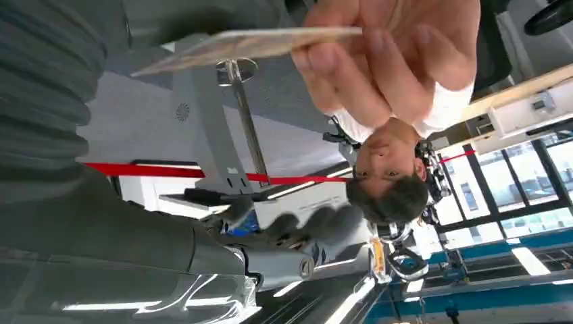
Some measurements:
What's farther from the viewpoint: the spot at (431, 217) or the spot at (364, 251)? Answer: spot at (364, 251)
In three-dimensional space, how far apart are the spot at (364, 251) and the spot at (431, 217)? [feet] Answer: 10.0
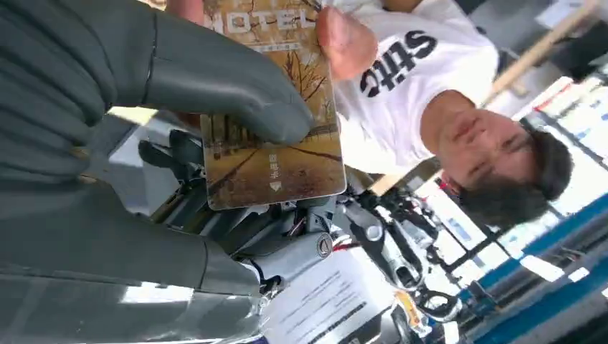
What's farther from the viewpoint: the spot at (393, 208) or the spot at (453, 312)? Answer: spot at (393, 208)
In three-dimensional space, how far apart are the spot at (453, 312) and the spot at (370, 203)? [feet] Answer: 2.5
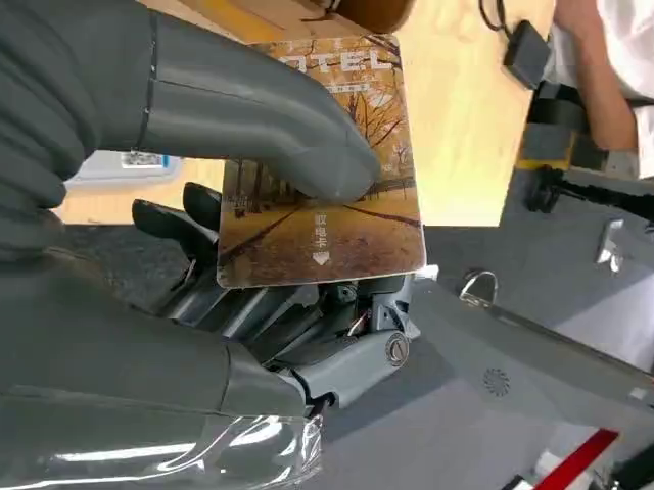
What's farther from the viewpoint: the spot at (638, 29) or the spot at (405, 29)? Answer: spot at (638, 29)
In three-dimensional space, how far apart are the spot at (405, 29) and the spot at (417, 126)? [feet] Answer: 0.3
